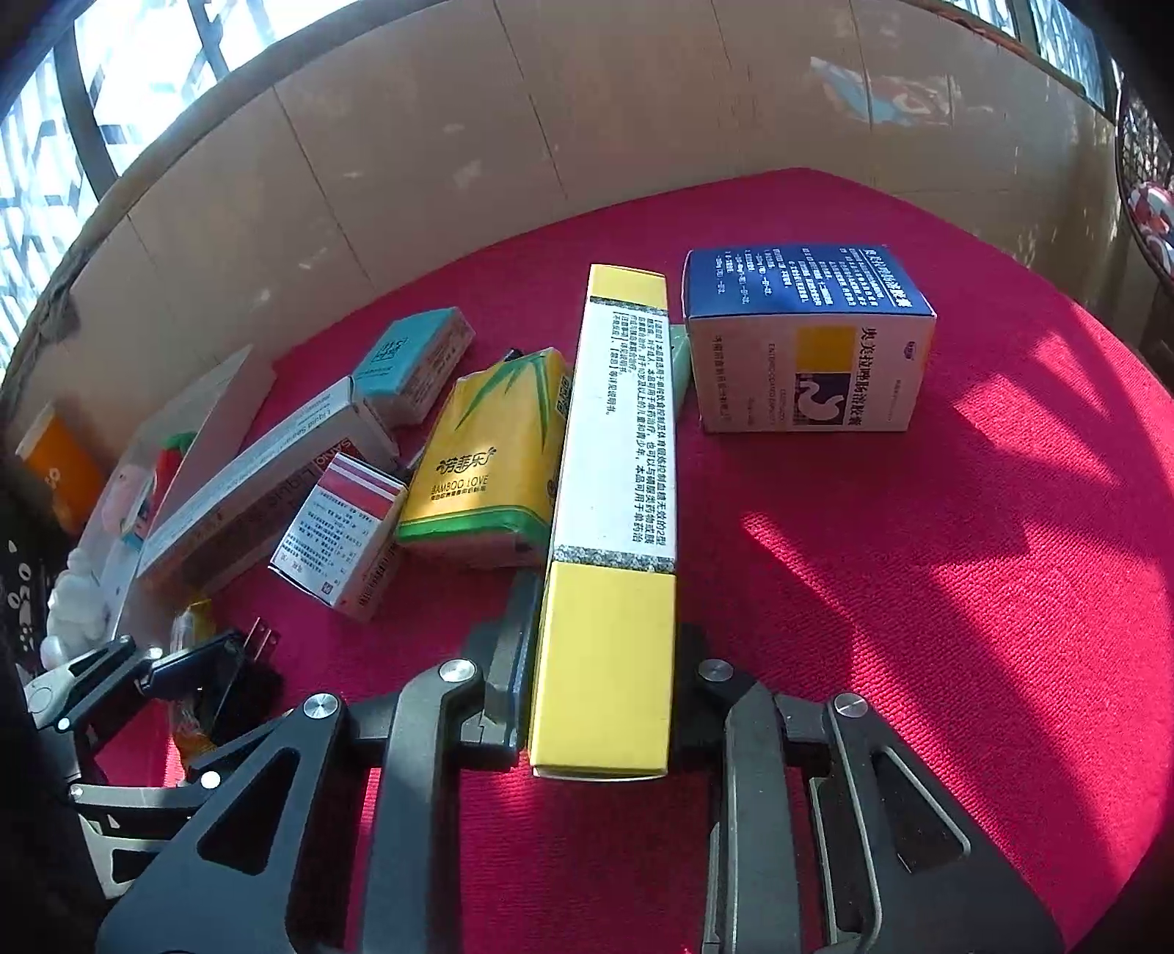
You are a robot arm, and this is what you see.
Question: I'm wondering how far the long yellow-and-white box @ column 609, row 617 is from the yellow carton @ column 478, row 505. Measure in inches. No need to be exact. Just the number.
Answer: 3

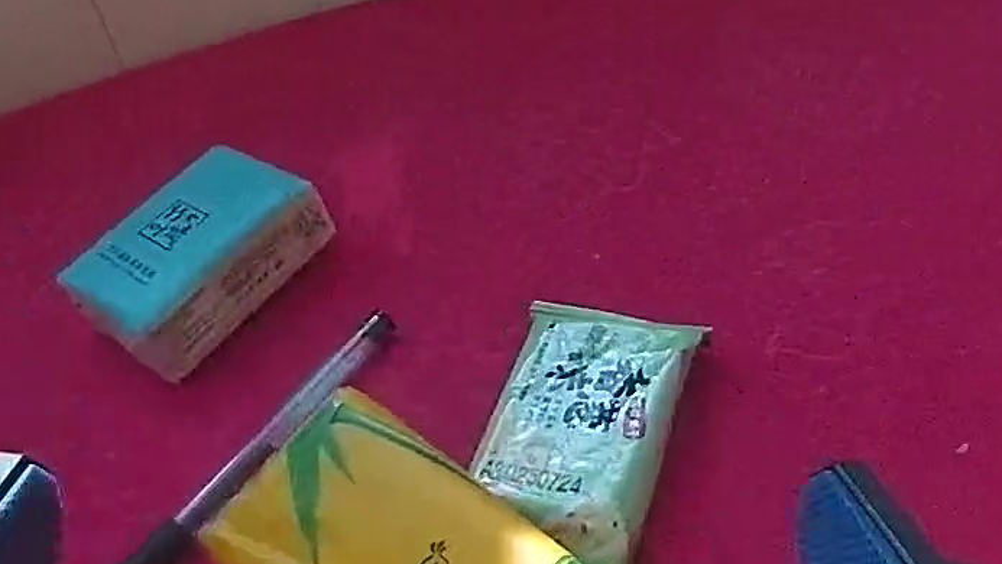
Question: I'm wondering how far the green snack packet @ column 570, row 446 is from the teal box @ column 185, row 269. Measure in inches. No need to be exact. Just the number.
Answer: 5

